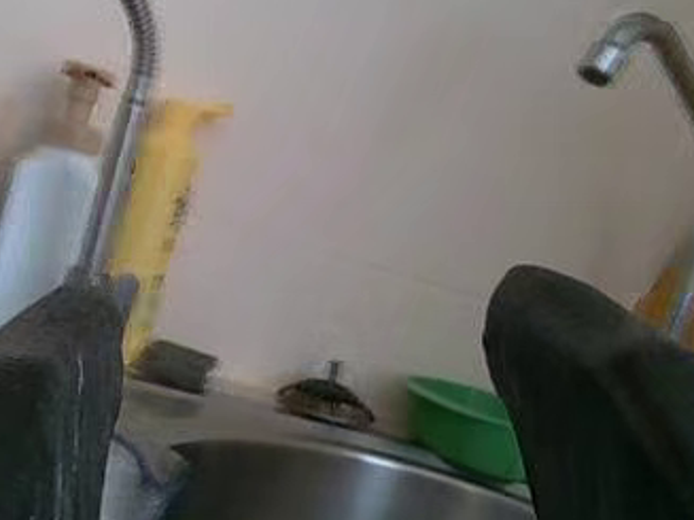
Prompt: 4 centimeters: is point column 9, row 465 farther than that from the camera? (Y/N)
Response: Y

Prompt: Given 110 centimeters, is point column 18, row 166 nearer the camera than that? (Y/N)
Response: Y

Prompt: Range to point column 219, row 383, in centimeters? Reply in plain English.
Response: Point column 219, row 383 lies at roughly 64.7 centimeters from the camera.

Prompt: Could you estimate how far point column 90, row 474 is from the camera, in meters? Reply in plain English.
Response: Point column 90, row 474 lies at roughly 0.077 meters from the camera.

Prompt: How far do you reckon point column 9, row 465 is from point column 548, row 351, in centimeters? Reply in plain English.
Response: The vector from point column 9, row 465 to point column 548, row 351 has a length of 5.3 centimeters.

